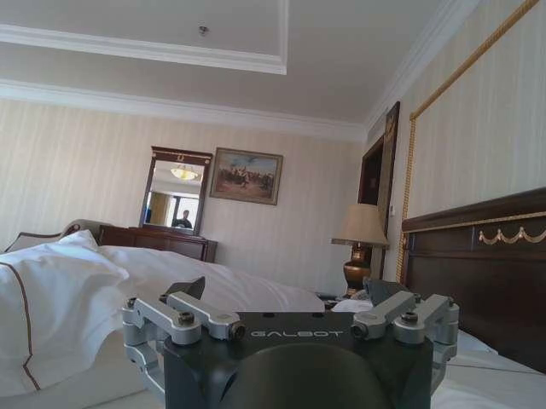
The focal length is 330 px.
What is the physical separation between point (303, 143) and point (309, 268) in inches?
57.65

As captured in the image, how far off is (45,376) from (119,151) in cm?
389.8

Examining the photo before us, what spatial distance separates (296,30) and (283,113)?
5.056 feet

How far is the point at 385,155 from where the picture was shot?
2902 millimetres

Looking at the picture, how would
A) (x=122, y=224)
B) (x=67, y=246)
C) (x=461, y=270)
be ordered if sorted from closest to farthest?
(x=67, y=246) < (x=461, y=270) < (x=122, y=224)

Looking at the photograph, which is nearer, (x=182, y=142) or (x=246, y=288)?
(x=246, y=288)

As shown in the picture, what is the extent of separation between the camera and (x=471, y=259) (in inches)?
53.16

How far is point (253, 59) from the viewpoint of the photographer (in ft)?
9.988

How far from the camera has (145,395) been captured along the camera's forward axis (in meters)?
0.656

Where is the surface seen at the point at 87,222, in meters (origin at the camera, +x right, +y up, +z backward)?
(-1.807, -0.163, -3.306)

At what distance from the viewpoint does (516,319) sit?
1057 millimetres

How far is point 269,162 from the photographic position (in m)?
3.939

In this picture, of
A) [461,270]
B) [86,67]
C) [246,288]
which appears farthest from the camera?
[86,67]

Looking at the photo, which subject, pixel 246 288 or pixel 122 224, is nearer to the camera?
pixel 246 288

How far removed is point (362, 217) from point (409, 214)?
1.214 ft

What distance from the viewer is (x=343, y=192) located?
12.719 feet

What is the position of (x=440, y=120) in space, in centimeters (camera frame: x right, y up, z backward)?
(99.6, 50.0, -193.0)

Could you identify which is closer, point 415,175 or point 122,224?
point 415,175

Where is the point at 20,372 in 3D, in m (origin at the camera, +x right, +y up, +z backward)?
(-0.372, -0.249, -0.496)

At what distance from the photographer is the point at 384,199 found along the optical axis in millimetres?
2782

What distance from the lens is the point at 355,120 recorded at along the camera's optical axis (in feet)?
12.643

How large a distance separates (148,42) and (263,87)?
3.737 ft

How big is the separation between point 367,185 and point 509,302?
2700 millimetres
